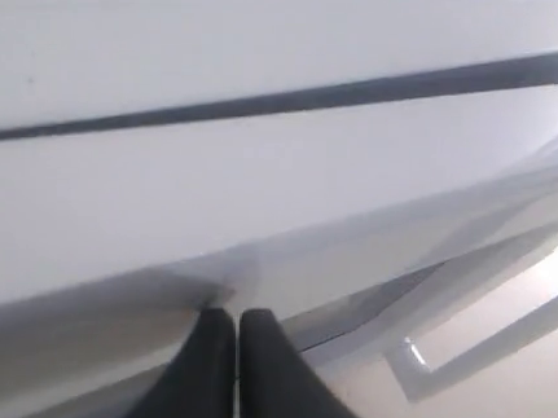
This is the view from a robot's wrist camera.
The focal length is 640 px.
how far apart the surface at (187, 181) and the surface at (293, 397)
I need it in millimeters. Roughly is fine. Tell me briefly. Somewhere around 40mm.
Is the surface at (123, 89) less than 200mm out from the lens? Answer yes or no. Yes.
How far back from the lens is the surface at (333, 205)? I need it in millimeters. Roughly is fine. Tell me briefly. Its depth is about 117mm.
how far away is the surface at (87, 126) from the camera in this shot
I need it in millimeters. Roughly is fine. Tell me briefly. Approximately 103mm.
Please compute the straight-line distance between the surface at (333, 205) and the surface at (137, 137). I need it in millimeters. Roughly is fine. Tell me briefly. I get 37mm.
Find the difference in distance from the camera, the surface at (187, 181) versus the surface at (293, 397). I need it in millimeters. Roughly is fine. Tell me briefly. 23mm farther.
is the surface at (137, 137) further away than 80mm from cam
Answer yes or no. Yes.
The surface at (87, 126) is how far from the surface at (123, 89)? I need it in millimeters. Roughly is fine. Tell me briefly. Approximately 9mm.
